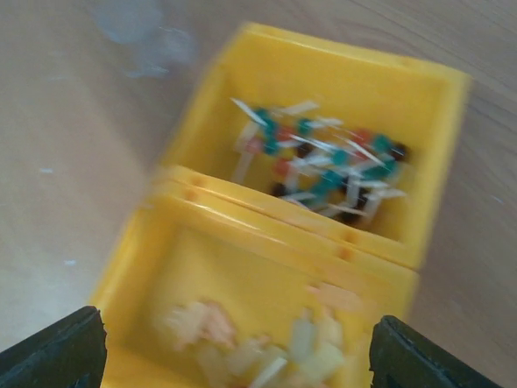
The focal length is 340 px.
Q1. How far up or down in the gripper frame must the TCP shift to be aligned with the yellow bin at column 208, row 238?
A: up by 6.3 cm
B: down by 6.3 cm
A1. B

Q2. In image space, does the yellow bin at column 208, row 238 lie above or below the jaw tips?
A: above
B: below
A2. A

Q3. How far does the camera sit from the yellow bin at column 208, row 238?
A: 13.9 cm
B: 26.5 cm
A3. B

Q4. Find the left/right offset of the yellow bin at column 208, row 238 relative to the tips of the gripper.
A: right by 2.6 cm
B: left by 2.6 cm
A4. B

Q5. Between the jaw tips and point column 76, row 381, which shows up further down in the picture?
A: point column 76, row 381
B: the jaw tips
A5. A

